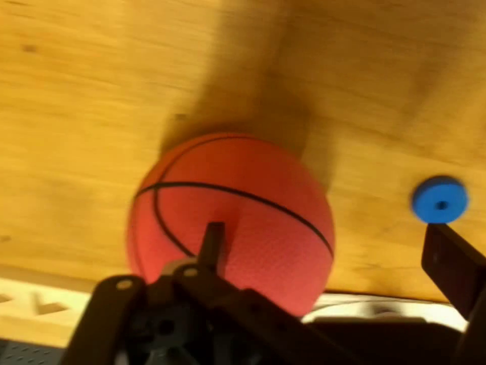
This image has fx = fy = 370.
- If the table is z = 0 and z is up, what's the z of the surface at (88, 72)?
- It's 0.0cm up.
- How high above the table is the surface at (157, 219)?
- It's 9.0cm up.
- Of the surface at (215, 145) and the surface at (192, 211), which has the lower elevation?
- The surface at (215, 145) is lower.
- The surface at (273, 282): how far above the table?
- Its height is 10.8cm.
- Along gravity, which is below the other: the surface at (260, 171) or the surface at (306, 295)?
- It's the surface at (260, 171).
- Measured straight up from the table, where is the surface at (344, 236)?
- It's 0.0cm up.
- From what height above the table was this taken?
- It's 22.4cm up.
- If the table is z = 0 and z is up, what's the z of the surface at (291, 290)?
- Its height is 10.6cm.
